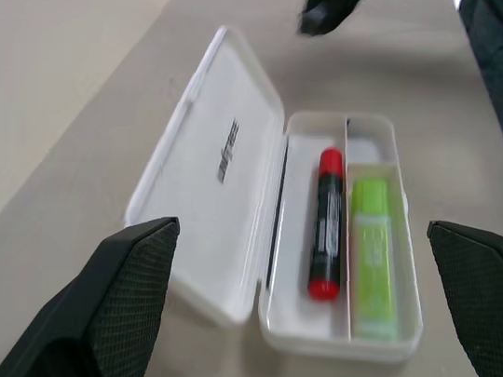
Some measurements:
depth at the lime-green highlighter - 0.195 meters.
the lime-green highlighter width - 0.026 meters.
